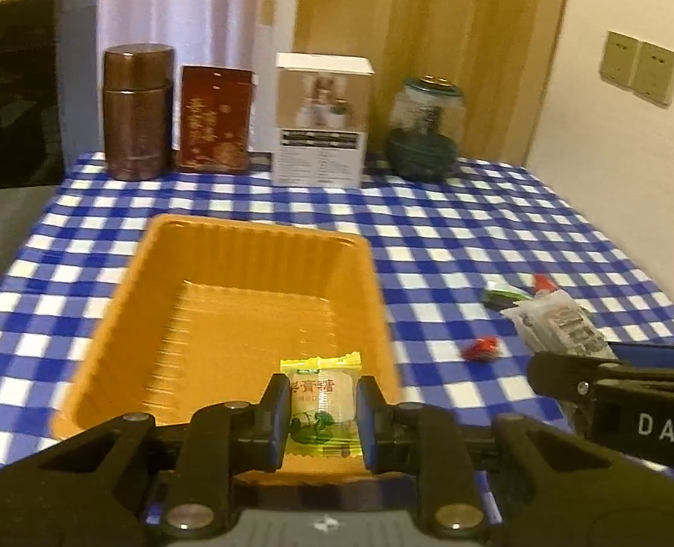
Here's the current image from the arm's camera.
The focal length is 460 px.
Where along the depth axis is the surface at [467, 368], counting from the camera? around 41.0 cm
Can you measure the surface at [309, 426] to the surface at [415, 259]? around 43.2 cm
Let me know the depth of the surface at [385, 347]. around 33.2 cm
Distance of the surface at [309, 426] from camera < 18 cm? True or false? true
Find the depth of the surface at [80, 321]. around 38.1 cm
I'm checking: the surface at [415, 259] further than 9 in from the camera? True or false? true
